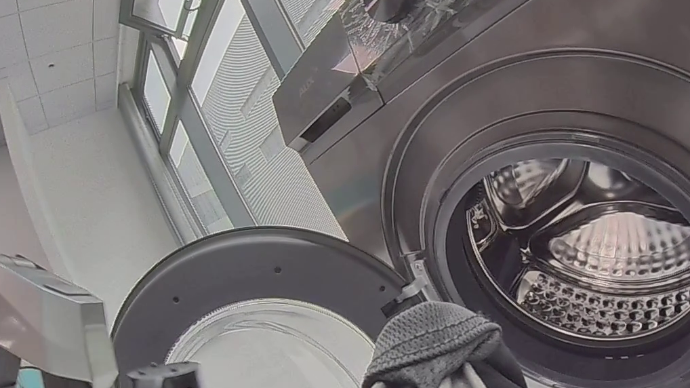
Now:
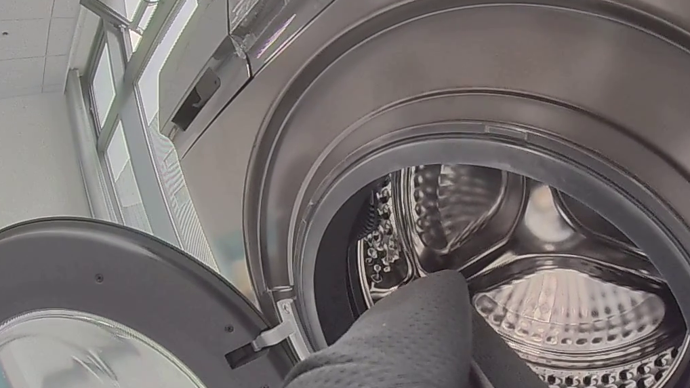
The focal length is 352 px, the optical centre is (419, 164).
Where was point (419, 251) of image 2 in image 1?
[500, 209]
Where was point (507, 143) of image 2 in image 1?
[582, 144]
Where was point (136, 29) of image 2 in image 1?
[181, 36]
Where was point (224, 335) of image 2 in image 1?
[379, 294]
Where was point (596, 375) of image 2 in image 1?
[656, 299]
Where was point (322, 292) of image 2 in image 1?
[450, 250]
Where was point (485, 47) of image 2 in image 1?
[566, 85]
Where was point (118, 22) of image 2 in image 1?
[161, 33]
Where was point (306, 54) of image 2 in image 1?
[432, 88]
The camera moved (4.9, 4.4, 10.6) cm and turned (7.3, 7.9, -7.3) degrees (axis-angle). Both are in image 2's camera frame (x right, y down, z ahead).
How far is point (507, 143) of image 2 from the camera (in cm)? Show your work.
Match in image 1: (582, 144)
Lens distortion: too large to triangulate
Depth ≈ 17.2 cm
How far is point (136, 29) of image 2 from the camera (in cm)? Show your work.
Match in image 1: (181, 36)
Lens distortion: too large to triangulate
Depth ≈ 188.4 cm
